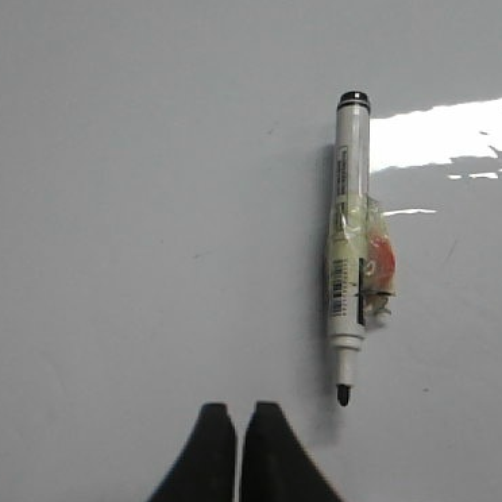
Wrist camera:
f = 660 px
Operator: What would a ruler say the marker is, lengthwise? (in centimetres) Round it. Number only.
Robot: 14
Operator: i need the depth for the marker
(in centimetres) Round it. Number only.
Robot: 27
